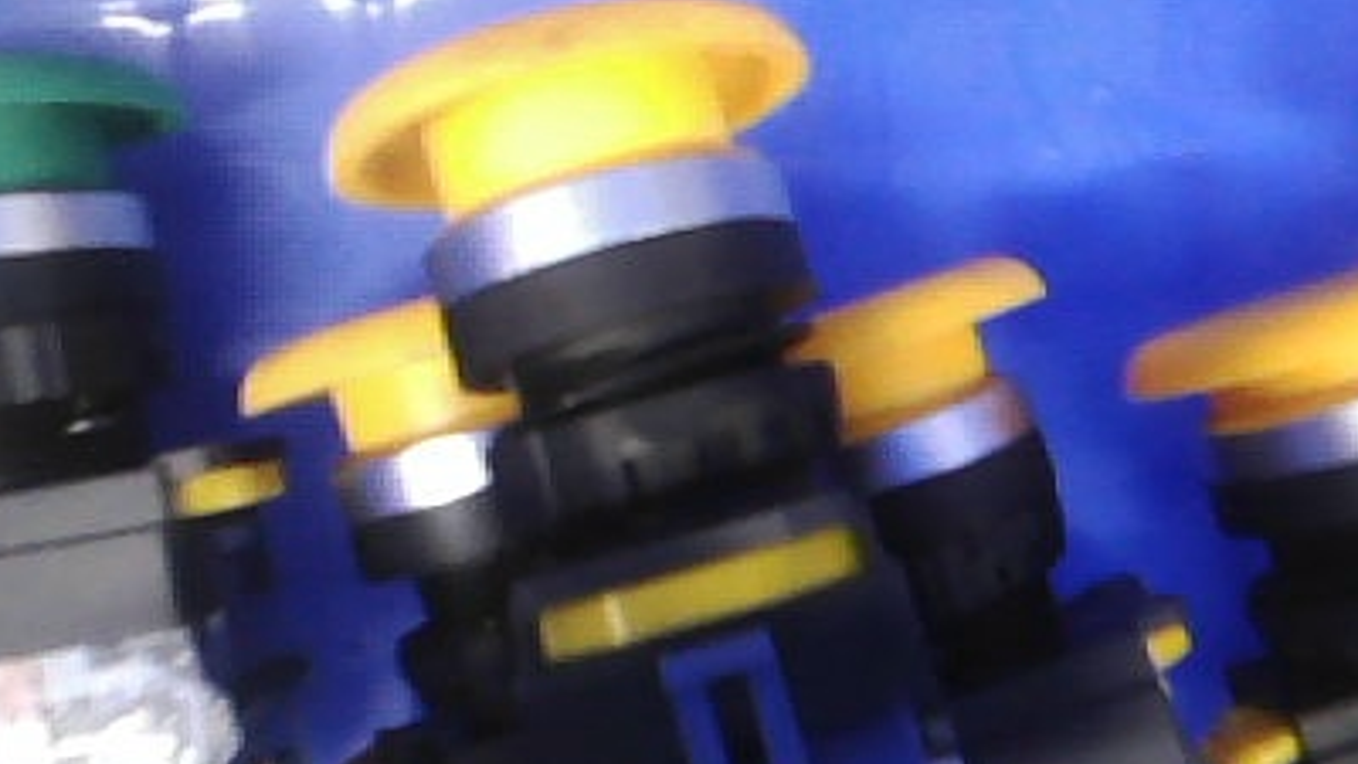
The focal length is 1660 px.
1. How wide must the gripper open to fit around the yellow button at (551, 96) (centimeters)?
Best guess: 1.2 cm.
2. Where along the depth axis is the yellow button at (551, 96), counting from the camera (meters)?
About 0.124 m from the camera.
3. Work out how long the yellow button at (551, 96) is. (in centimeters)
I'd guess 3.7 cm.
